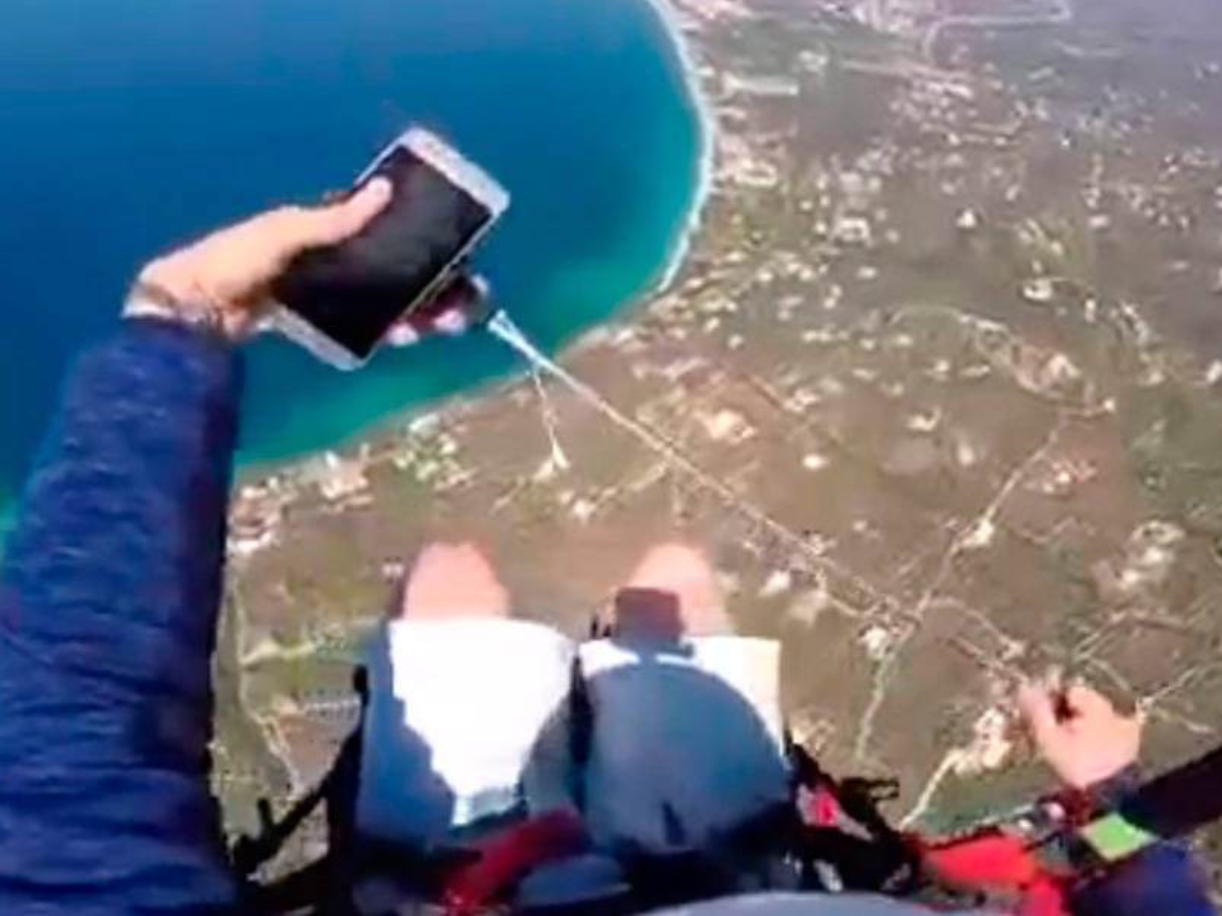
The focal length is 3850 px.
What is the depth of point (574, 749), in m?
2.36
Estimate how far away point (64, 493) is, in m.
1.71
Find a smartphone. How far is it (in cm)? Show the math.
Location: (388, 251)
Endpoints: (302, 346), (474, 163)
Span in the image = sqrt((474 - 302)^2 + (346 - 163)^2) = 251 px
Physical span ≈ 13.5 cm
Depth = focal length * physical span / span in the image = 3850 * 13.5 / 251 = 207.1 cm
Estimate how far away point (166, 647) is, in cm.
170.1
